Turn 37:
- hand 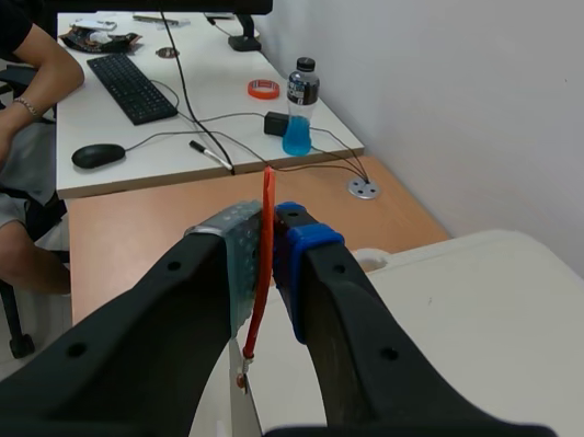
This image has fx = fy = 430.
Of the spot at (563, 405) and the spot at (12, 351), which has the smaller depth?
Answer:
The spot at (563, 405)
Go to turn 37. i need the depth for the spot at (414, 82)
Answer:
878 mm
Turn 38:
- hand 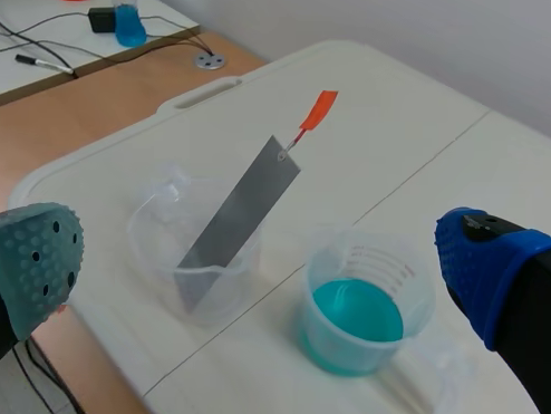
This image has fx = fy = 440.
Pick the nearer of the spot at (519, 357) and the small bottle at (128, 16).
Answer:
The spot at (519, 357)
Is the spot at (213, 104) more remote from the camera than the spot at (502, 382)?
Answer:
Yes
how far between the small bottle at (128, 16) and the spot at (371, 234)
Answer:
915 mm
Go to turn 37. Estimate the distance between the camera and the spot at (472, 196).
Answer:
795 mm
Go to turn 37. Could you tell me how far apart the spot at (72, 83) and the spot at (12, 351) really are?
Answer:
810 mm
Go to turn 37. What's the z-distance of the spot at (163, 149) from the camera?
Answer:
982 mm
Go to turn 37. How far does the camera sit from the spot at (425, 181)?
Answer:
912 mm
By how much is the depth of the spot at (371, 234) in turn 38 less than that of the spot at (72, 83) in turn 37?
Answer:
814 mm
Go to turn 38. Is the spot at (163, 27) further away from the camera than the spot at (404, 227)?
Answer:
Yes
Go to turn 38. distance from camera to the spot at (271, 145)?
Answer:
323 mm
